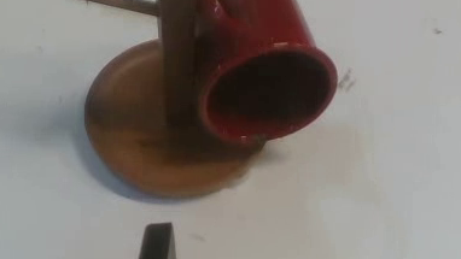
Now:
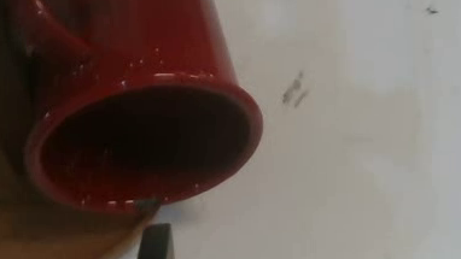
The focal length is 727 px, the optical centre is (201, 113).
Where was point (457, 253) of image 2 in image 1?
[458, 181]
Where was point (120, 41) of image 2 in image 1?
[256, 27]
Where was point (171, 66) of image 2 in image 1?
[285, 39]
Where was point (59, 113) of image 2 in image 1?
[224, 67]
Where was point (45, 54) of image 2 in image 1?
[214, 34]
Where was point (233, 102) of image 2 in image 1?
[320, 66]
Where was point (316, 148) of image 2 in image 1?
[362, 117]
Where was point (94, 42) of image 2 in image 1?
[241, 28]
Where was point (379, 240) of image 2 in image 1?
[406, 173]
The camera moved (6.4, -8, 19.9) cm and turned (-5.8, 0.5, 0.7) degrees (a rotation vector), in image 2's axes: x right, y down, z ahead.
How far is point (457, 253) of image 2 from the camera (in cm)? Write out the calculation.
Same point in image 1: (458, 181)
Lens distortion: small
With the camera's turn undone = (458, 181) rotated by (5.8, -0.5, -0.7) degrees = (450, 104)
Disparity in y = 104 - 253 = -149 px
Pixels from centre = 104 - 113 = -9 px
Depth = (focal length · move down - pixels from centre · move ahead) / disparity = (727 · (-8) - (-9) · 19.9) / (-149) = (-5816 - (-179.1)) / (-149) = -5636.9 / (-149) = 37.8 cm
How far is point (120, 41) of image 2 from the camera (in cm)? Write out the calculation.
Same point in image 1: (256, 27)
Lens distortion: small
With the camera's turn undone = (256, 27) rotated by (5.8, -0.5, -0.7) degrees = (249, -49)
Disparity in x = 249 - 120 = 129 px
Pixels from centre = 249 - 201 = 48 px
Depth = (focal length · move right - pixels from centre · move ahead) / disparity = (727 · 6.4 - 48 · 19.9) / 129 = (4652.8 - 955.2) / 129 = 3697.6 / 129 = 28.7 cm
